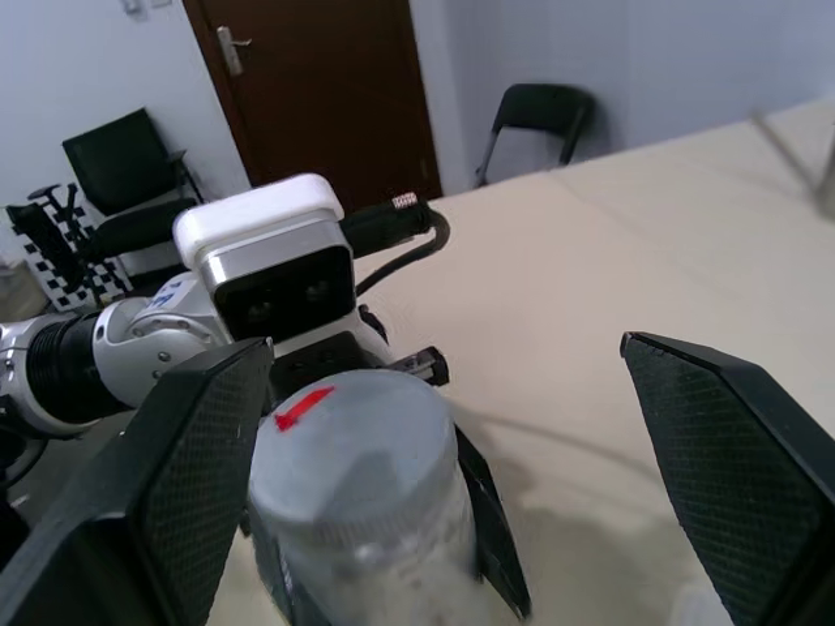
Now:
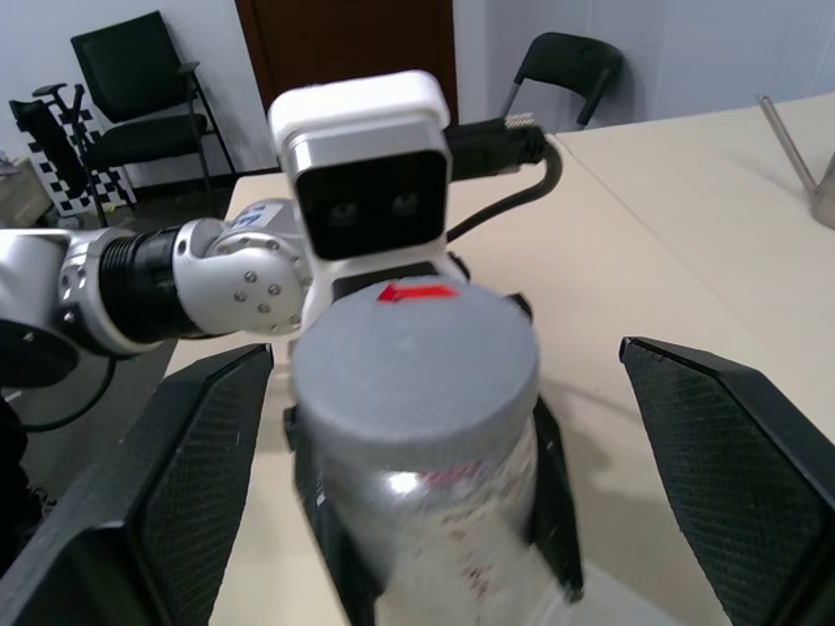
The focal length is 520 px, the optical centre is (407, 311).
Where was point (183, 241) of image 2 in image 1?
[101, 327]
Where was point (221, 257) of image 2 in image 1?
[135, 340]
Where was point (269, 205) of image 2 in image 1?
[186, 280]
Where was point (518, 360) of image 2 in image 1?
moved
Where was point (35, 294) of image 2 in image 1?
out of view
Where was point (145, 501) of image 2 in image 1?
on the gripper
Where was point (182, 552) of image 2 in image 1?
on the gripper
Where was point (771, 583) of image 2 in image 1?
on the gripper
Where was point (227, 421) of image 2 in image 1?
on the gripper
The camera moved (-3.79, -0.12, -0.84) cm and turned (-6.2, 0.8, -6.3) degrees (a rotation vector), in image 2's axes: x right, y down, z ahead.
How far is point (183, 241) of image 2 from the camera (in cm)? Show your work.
Match in image 1: (101, 327)
Lens distortion: small
Without the rotation = (101, 327) rotated by (6.2, -0.8, 6.3) degrees = (92, 236)
Disparity in x = 92 - 183 = -91 px
Pixels from centre = 92 - 407 = -315 px
Depth = (focal length * move right - pixels from centre * move ahead) / disparity = (520 * (-3.79) - (-315) * (-0.84)) / (-91) = (-1970.8 - 264.6) / (-91) = -2235.4 / (-91) = 24.6 cm
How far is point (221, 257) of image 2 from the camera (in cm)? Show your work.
Match in image 1: (135, 340)
Lens distortion: small
Without the rotation = (135, 340) rotated by (6.2, -0.8, 6.3) degrees = (126, 253)
Disparity in x = 126 - 221 = -95 px
Pixels from centre = 126 - 407 = -281 px
Depth = (focal length * move right - pixels from centre * move ahead) / disparity = (520 * (-3.79) - (-281) * (-0.84)) / (-95) = (-1970.8 - 236.04) / (-95) = -2206.84 / (-95) = 23.2 cm
